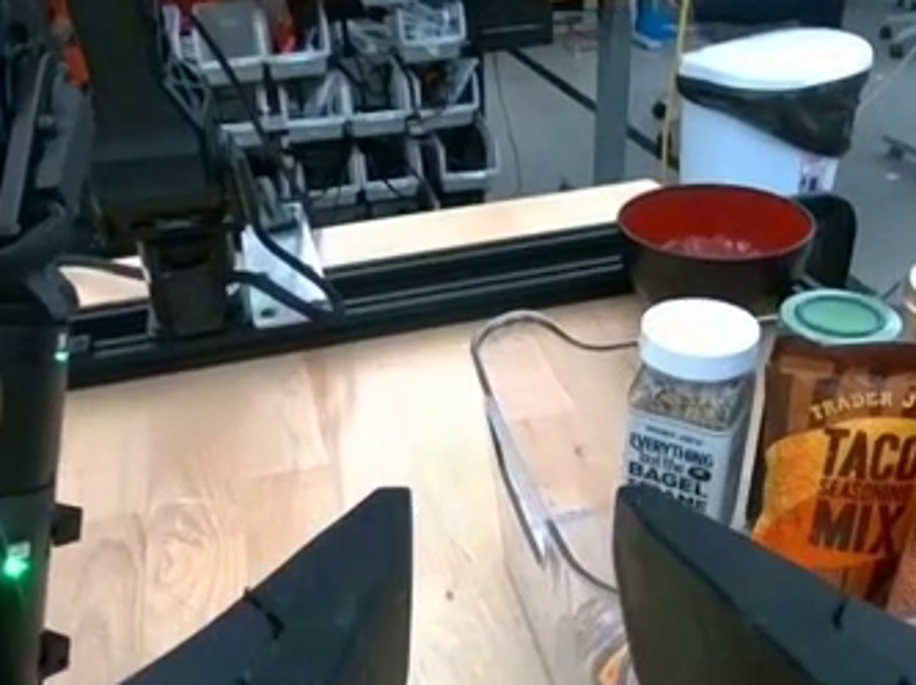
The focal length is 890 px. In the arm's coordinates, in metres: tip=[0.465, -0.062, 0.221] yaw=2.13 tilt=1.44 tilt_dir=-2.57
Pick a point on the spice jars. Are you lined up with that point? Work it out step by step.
Spice jars: at (689, 416)
Going straight down, the gripper lands: below the picture
Offset right in the picture ~ 0.081 m
Offset up in the picture ~ 0.207 m
Picture right, in the arm's axes = (cos(yaw), sin(yaw)) = (cos(2.13), sin(2.13)) = (-0.531, 0.848)
Picture up, in the arm's axes = (-sin(yaw), cos(yaw)) = (-0.848, -0.531)
Move = offset right * picture right + offset up * picture up = 0.081 * (-0.531, 0.848) + 0.207 * (-0.848, -0.531) = (-0.219, -0.041) m
Goal = tip + move = (0.465, -0.062) + (-0.219, -0.041) = (0.246, -0.103) m
Length of the move = sqrt((-0.219)**2 + (-0.041)**2) = 0.223 m
Lined up (within 0.02 m)? 0.223 >= 0.02, so no
